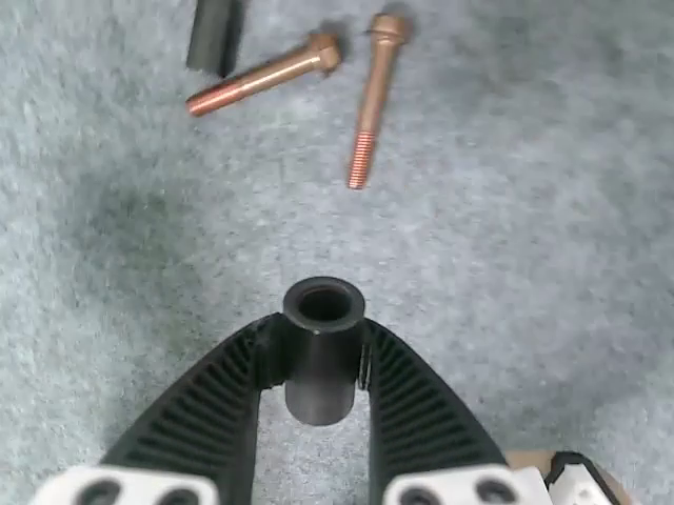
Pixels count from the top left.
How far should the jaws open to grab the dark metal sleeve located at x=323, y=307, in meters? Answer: 0.019 meters
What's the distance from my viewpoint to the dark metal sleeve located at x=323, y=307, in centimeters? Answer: 12.5 centimeters
